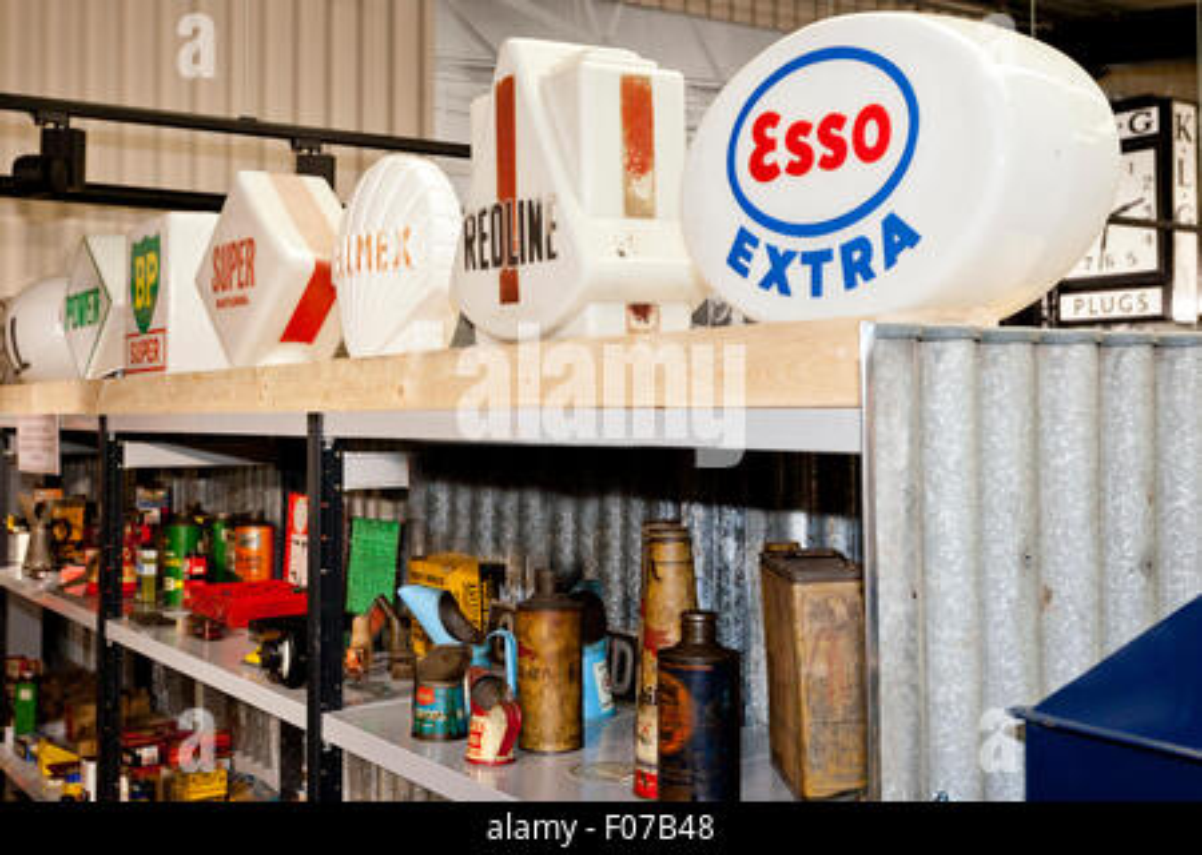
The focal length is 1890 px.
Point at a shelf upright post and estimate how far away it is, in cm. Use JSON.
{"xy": [324, 607], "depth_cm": 278.9}
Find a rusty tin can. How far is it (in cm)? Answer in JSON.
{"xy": [658, 634], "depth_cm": 237.0}
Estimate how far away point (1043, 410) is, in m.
1.983
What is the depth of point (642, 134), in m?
2.258
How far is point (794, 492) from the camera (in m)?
2.500
